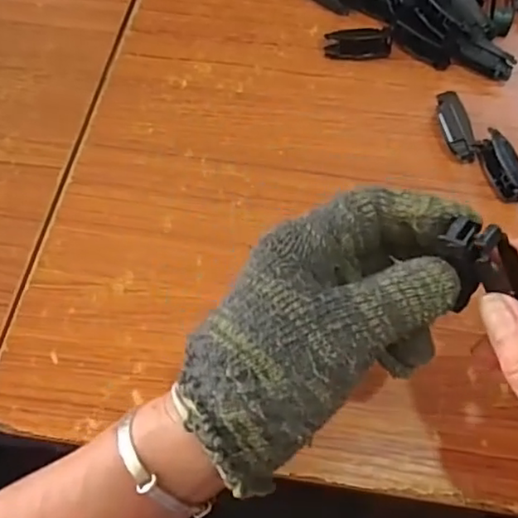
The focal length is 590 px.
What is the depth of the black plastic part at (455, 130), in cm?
39.6
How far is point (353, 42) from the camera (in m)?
0.426
